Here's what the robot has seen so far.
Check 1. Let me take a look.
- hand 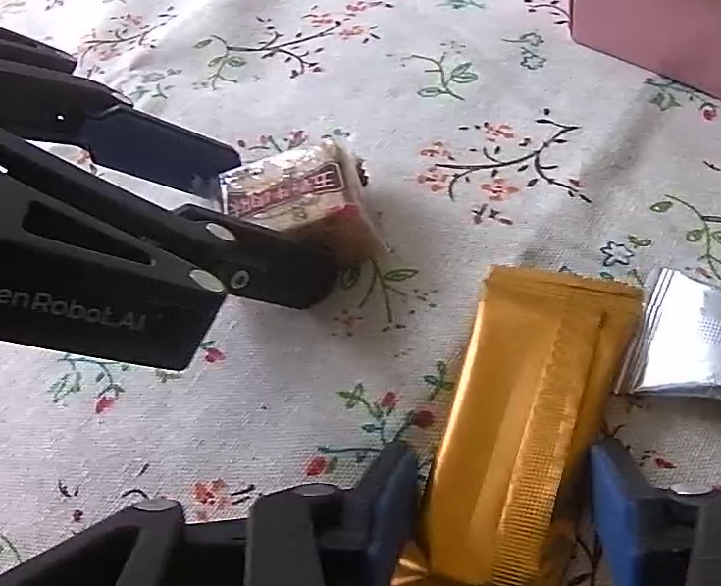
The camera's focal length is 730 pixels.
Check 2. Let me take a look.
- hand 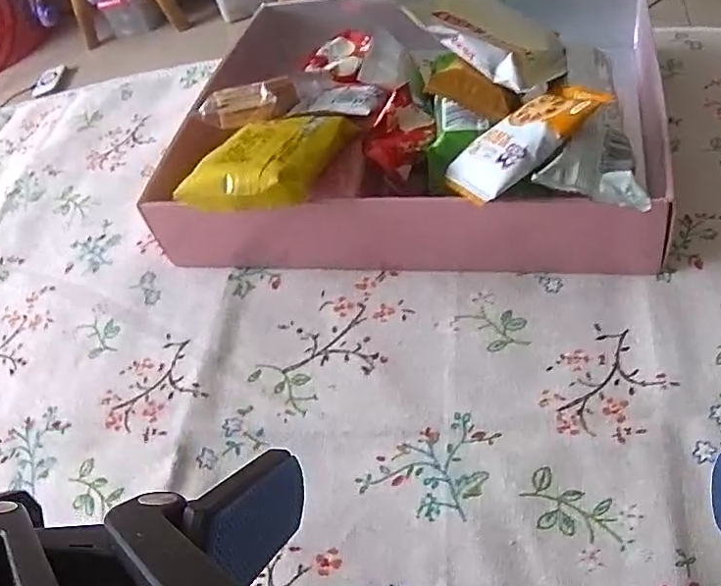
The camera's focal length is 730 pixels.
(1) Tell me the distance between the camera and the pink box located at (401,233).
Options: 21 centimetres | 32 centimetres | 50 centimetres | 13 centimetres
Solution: 32 centimetres
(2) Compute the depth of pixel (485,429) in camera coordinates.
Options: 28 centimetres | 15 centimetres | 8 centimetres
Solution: 28 centimetres
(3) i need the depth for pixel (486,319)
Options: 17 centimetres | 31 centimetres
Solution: 31 centimetres
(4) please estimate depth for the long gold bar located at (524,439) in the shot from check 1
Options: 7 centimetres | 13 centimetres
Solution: 13 centimetres
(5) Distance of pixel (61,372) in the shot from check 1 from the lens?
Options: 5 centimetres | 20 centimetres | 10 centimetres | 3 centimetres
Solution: 20 centimetres
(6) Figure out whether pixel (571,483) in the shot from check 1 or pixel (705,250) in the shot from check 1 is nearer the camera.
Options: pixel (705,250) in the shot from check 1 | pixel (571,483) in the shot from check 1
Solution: pixel (571,483) in the shot from check 1
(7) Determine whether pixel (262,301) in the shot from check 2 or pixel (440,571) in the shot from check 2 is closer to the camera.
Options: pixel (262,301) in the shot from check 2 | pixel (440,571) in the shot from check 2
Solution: pixel (440,571) in the shot from check 2
